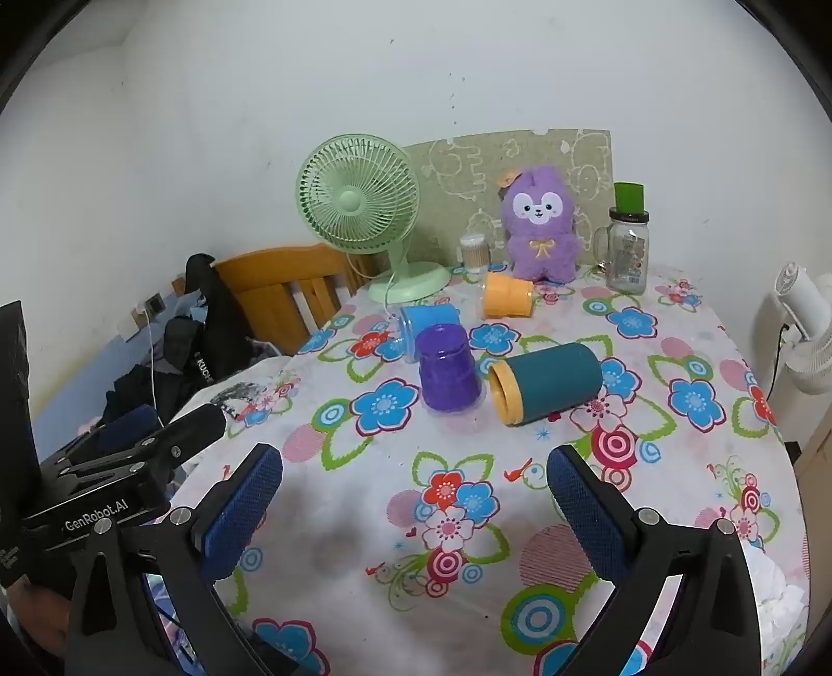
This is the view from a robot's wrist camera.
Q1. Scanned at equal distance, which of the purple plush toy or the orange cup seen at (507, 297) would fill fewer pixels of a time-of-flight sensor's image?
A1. the orange cup

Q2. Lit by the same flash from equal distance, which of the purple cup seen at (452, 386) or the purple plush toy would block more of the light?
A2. the purple plush toy

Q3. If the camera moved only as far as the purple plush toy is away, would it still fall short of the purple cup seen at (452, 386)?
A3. no

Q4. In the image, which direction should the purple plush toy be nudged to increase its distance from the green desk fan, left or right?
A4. right

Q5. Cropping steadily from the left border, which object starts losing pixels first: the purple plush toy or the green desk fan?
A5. the green desk fan

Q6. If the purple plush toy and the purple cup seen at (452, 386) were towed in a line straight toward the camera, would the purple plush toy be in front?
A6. no

